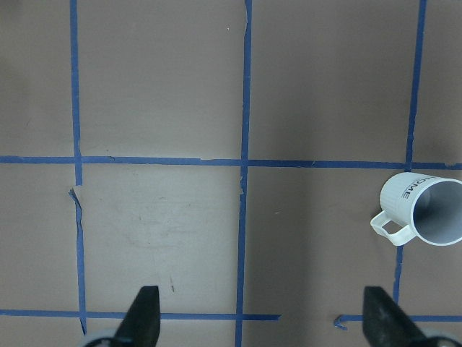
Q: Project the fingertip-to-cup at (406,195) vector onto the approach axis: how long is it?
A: Approximately 0.265 m.
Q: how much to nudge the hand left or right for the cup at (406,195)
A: 0.204 m to the right.
